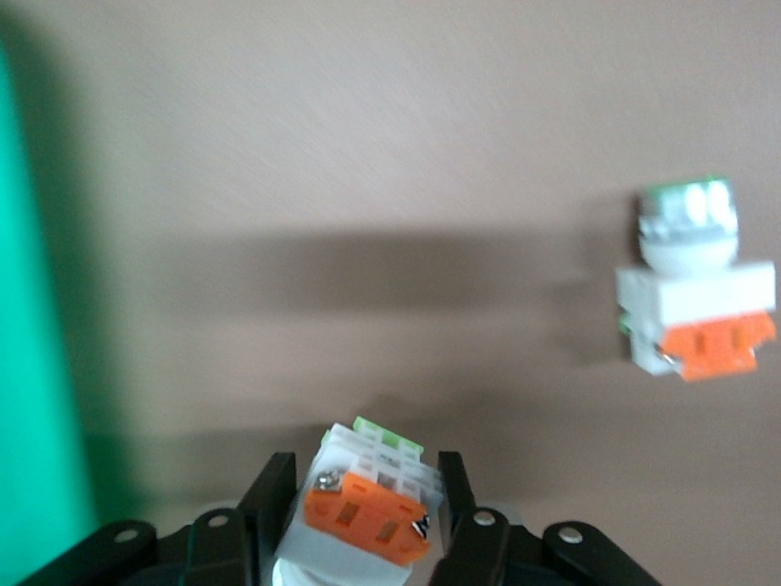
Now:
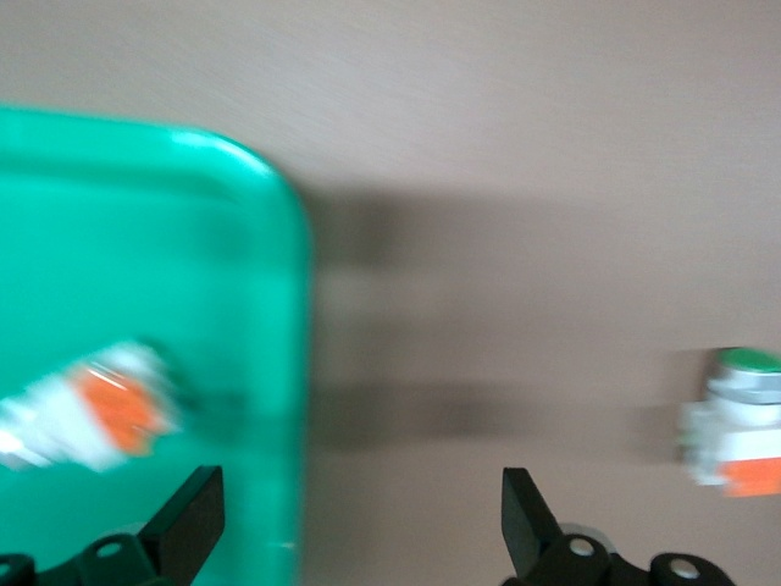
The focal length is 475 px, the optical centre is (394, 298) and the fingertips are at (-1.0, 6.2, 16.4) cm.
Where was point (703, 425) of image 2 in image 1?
[641, 292]
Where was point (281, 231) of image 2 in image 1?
out of view
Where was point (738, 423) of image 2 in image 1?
[680, 271]
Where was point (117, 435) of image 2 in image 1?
out of view
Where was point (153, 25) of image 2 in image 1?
out of view
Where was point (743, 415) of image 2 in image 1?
[684, 261]
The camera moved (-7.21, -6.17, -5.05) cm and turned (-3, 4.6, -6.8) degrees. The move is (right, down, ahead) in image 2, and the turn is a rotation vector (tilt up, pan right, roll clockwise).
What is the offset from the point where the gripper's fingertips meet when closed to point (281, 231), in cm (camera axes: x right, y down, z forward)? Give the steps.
In image 1: out of view, so can't triangulate
Depth ≈ 16.3 cm
Right of the camera = (x - centre x) · depth / focal length = (281 - 394) · 16.3 / 475 = -3.9 cm
Down from the camera = (y - centre y) · depth / focal length = (231 - 298) · 16.3 / 475 = -2.3 cm
Offset = (right, down, depth) - fingertips = (-3.9, -2.3, 16.3) - (-1.0, 6.2, 16.4) = (-2.9, -8.5, -0.1) cm
Between the fingers? no
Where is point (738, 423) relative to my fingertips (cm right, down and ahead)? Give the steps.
In image 1: (680, 271)
Lens distortion: small
Corrected for the turn = (680, 271) rotated by (3, -4.6, 6.8) degrees = (634, 278)
Parallax in y = 278 - 423 = -145 px
Pixels from centre = 278 - 298 = -20 px
Depth = (focal length · move down - pixels from centre · move ahead) / parallax = (475 · (-6.17) - (-20) · (-5.05)) / (-145) = (-2930.75 - 101) / (-145) = -3031.75 / (-145) = 20.9 cm
Right of the camera ≈ 15.4 cm
Down from the camera ≈ 5.6 cm
Offset = (right, down, depth) - fingertips = (15.4, 5.6, 20.9) - (-1.0, 6.2, 16.4) = (16.4, -0.6, 4.5) cm
Between the fingers? no
